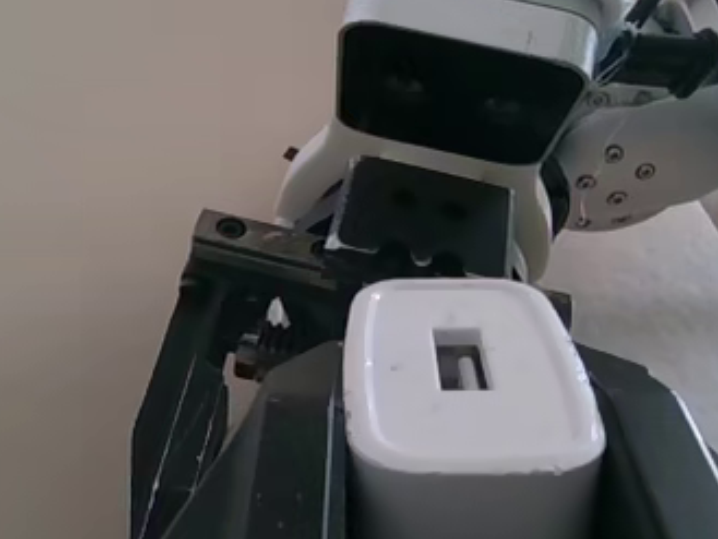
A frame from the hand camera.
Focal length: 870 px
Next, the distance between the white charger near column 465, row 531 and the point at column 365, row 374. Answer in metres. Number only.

0.017

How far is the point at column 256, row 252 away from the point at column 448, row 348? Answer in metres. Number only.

0.096

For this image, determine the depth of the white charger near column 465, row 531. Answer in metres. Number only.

0.071

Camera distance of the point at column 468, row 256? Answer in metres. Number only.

0.171

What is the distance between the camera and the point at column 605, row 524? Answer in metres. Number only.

0.071

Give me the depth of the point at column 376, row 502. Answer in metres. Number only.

0.070

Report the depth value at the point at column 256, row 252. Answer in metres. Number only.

0.177

